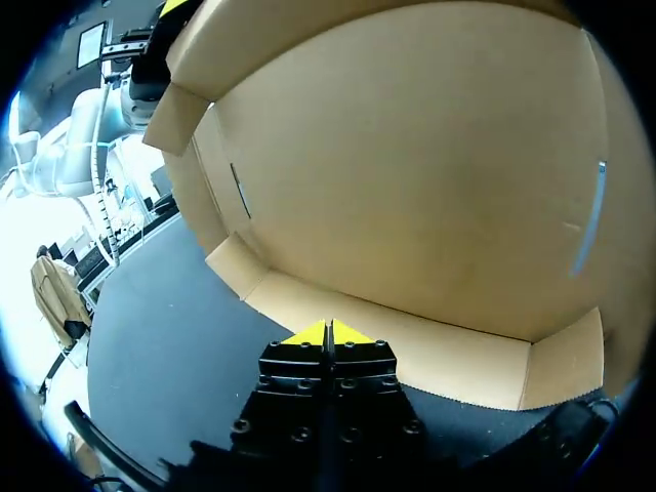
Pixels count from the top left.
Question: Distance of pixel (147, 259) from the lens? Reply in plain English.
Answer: The z-distance from the camera to pixel (147, 259) is 310 mm.

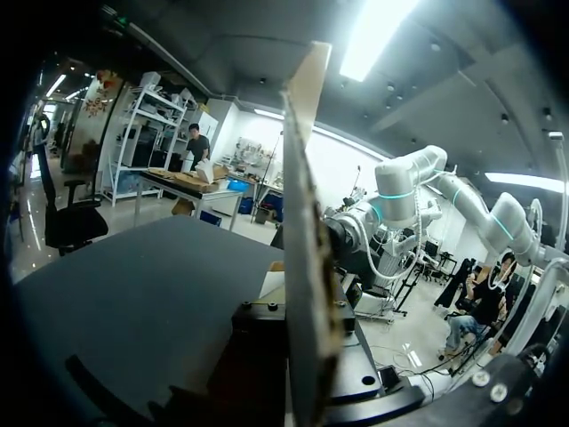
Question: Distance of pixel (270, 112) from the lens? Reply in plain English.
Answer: The z-distance from the camera to pixel (270, 112) is 4066 mm.

